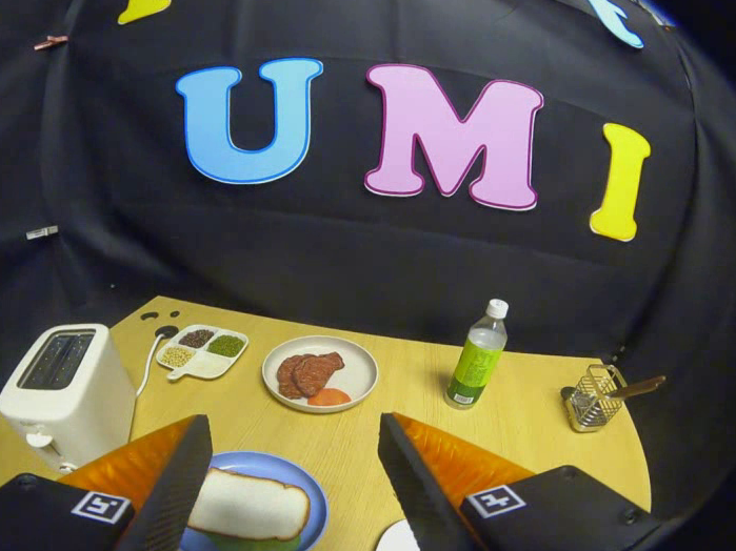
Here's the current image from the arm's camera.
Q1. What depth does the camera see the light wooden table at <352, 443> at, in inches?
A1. 17.8in

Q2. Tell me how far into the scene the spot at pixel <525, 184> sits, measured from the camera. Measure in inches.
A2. 25.4in

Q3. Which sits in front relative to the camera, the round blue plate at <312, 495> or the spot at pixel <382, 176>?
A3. the round blue plate at <312, 495>

